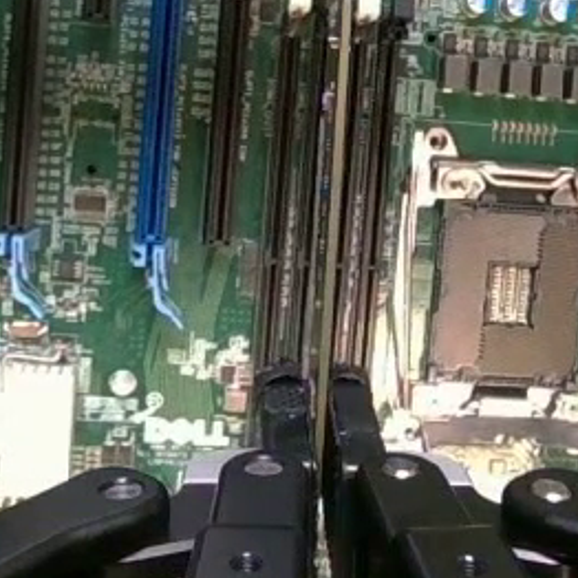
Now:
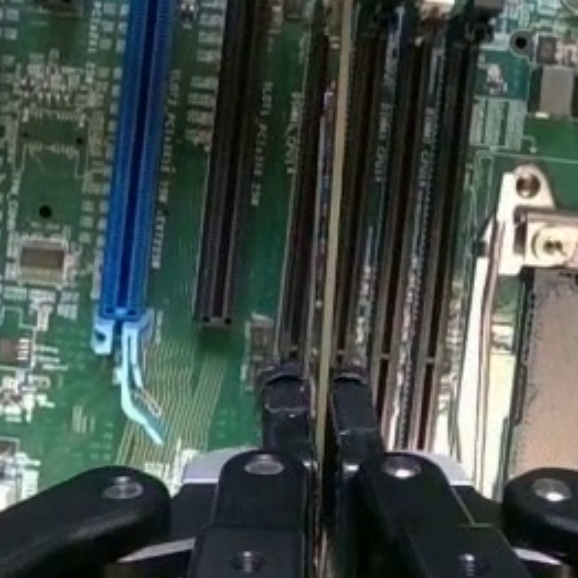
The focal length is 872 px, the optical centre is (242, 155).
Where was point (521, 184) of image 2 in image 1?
[434, 140]
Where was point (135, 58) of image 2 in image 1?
[156, 57]
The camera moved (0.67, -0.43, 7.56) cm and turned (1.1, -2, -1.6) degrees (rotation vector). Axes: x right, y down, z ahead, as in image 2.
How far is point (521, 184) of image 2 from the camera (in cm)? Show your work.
In image 1: (434, 140)
Lens distortion: small
With the camera's turn undone = (434, 140) rotated by (-1.1, 2, 1.6) degrees = (466, 163)
Parallax in x = 466 - 521 = -55 px
Pixels from centre = 466 - 242 = 224 px
Depth = (focal length * move right - pixels from centre * move ahead) / parallax = (872 * 0.67 - 224 * 7.56) / (-55) = (584.24 - 1693.44) / (-55) = -1109.2 / (-55) = 20.2 cm
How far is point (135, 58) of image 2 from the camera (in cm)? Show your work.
In image 1: (156, 57)
Lens distortion: small
With the camera's turn undone = (156, 57) rotated by (-1.1, 2, 1.6) degrees = (189, 72)
Parallax in x = 189 - 135 = 54 px
Pixels from centre = 189 - 242 = -53 px
Depth = (focal length * move right - pixels from centre * move ahead) / parallax = (872 * 0.67 - (-53) * 7.56) / 54 = (584.24 - (-400.68)) / 54 = 984.92 / 54 = 18.2 cm
